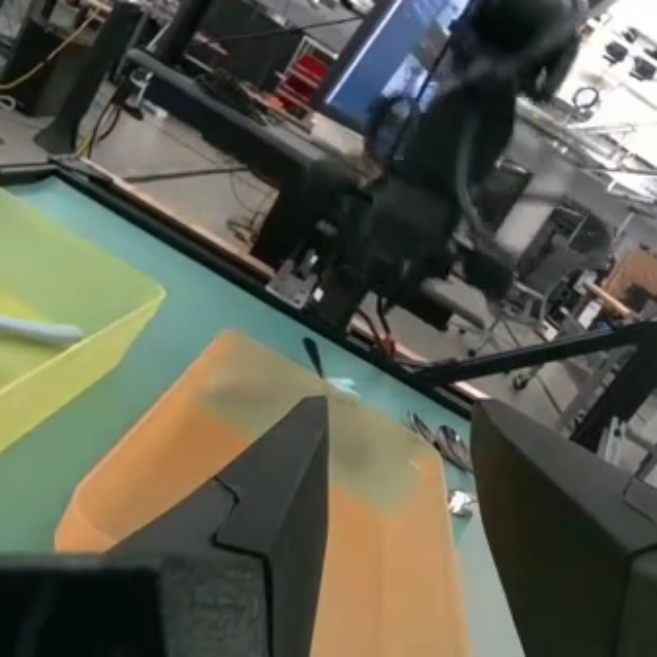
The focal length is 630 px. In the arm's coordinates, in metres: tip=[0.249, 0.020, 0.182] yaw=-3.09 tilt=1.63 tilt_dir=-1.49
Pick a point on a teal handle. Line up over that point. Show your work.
Teal handle: at (49, 334)
Going straight down, the gripper lands: below the image
Error right in the image ≈ -0.145 m
Error up in the image ≈ 0.323 m
Image right, in the arm's axes = (cos(yaw), sin(yaw)) = (cos(-3.09), sin(-3.09)) = (-0.999, -0.052)
Image up, in the arm's axes = (-sin(yaw), cos(yaw)) = (0.052, -0.999)
Move = error right × image right + error up × image up = -0.145 × (-0.999, -0.052) + 0.323 × (0.052, -0.999) = (0.162, -0.315) m
Target = tip + move = (0.249, 0.020) + (0.162, -0.315) = (0.411, -0.295) m
Distance to move = √(0.162² + (-0.315)²) = 0.354 m
Lined up before the move (within 0.02 m)? 0.354 ≥ 0.02, so no
